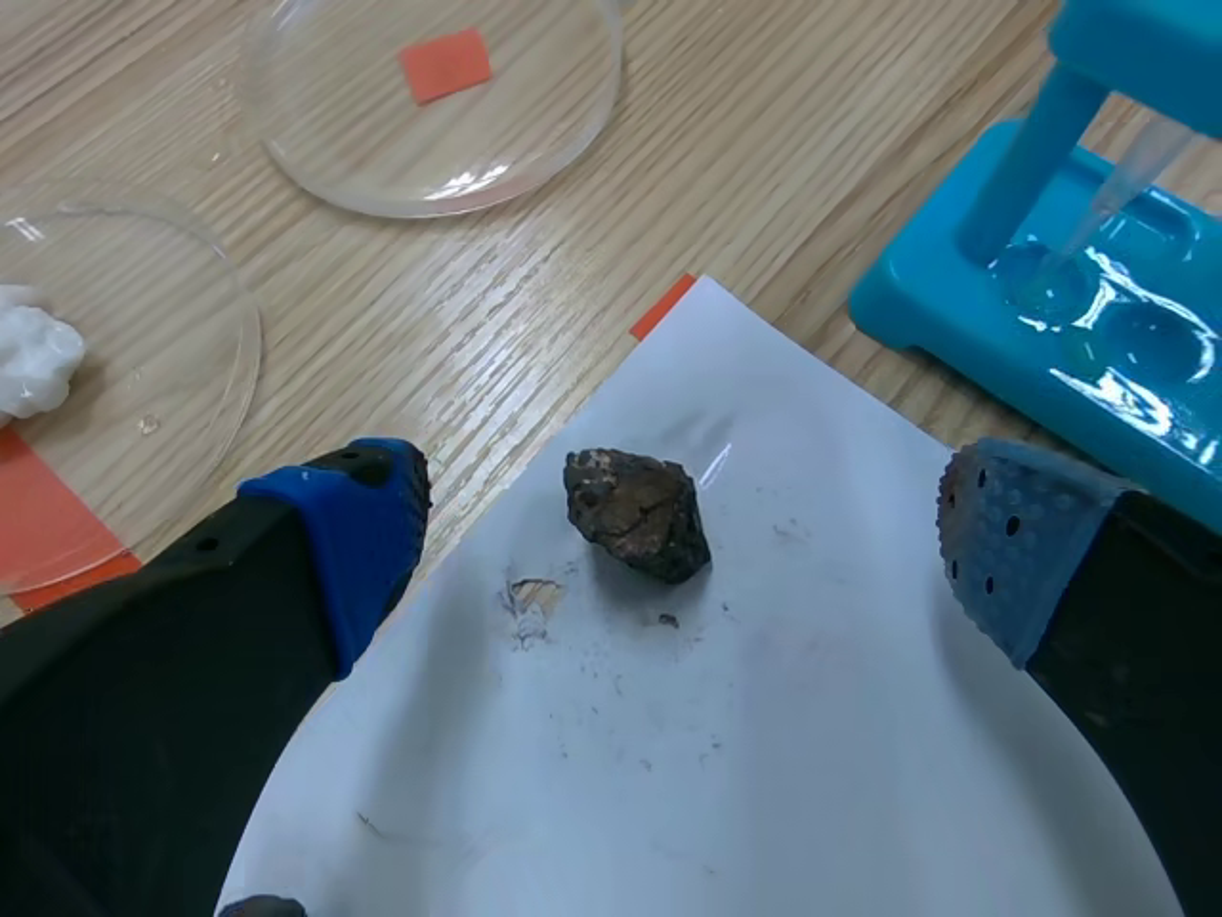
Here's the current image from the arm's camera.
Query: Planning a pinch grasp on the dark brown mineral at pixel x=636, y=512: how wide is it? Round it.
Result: My estimate is 1 inch.
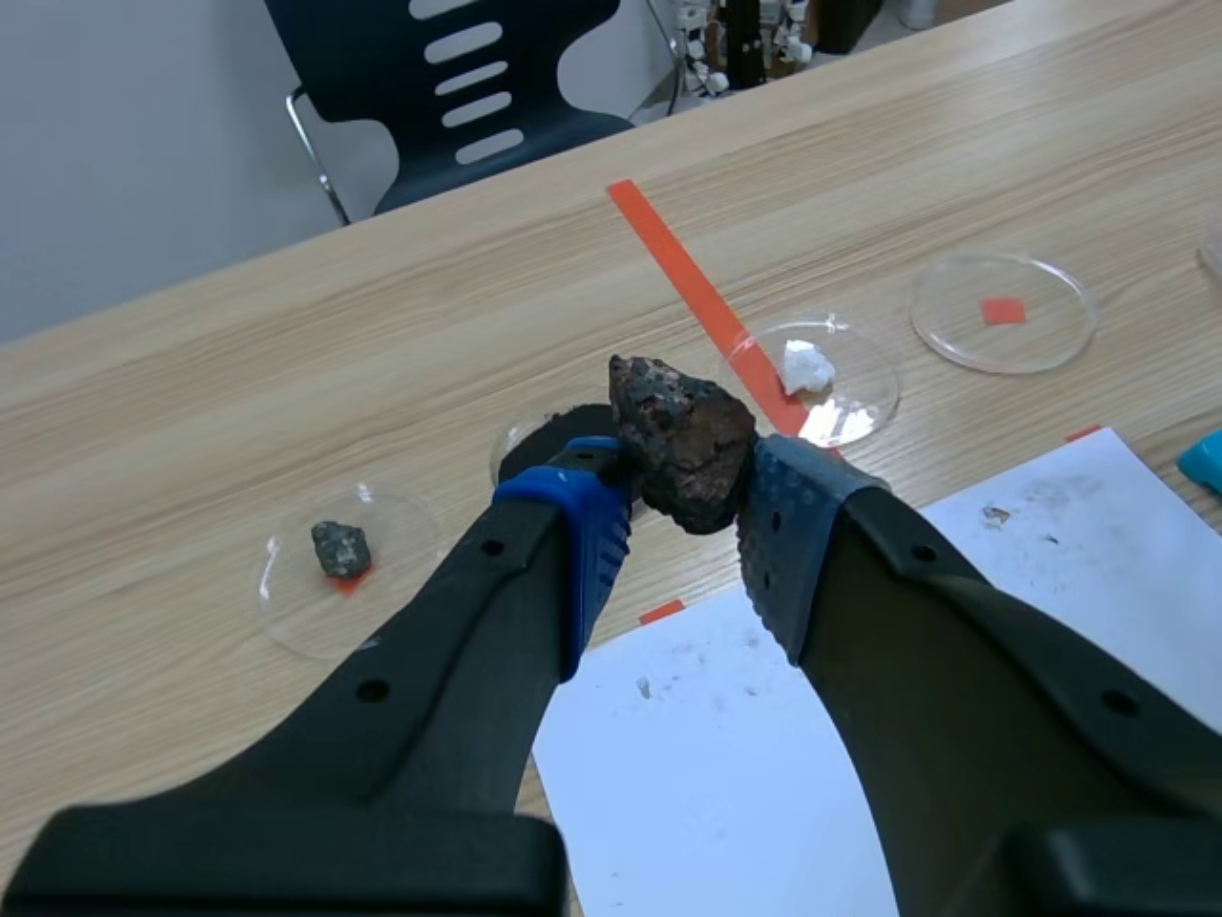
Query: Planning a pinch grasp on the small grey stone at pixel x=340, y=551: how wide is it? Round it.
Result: My estimate is 1 inch.
